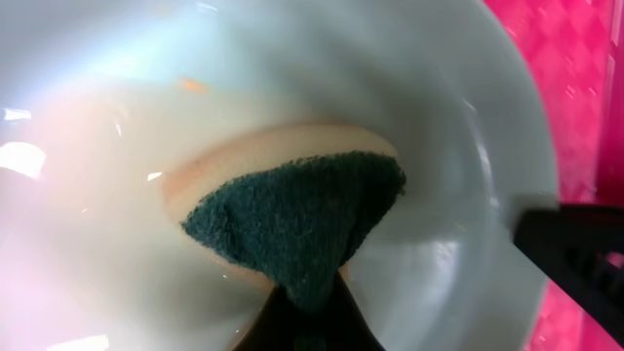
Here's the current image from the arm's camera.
Q: How far is the spot at pixel <505, 300> beyond the spot at pixel <84, 242> as seen from the camera, in inches? Format: JSON
A: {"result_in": 2.0}
Q: Distance of the spot at pixel <583, 221> from the lens, in inches? Format: JSON
A: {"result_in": 3.9}
Q: Estimate depth: the spot at pixel <43, 55>. (in inches) Format: JSON
A: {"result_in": 2.8}
Q: Estimate depth: the spot at pixel <273, 17>. (in inches) Format: JSON
A: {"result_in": 3.2}
Q: Give me the depth of the spot at pixel <551, 272>. (in inches) Format: JSON
A: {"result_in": 4.2}
Q: What distance separates the spot at pixel <35, 275> from the camera, in inches? Format: JSON
A: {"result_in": 3.1}
